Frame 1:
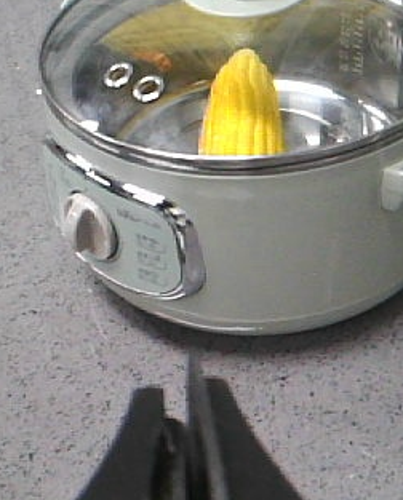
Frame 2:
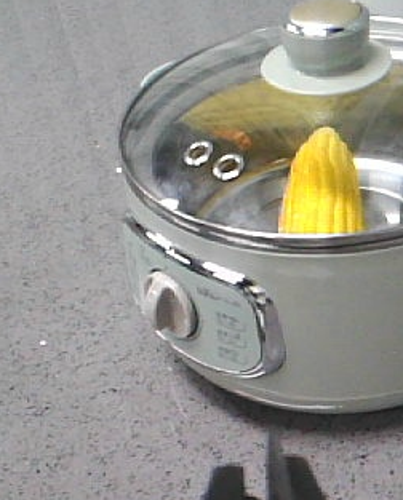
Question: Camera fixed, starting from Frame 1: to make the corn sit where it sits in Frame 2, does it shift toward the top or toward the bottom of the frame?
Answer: toward the bottom

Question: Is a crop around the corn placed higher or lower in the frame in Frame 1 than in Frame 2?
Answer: higher

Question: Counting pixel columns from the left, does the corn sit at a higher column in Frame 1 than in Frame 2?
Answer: no

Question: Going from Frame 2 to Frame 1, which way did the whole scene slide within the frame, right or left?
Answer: left

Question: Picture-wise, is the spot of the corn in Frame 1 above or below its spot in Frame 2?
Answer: above

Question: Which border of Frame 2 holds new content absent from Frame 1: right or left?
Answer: left

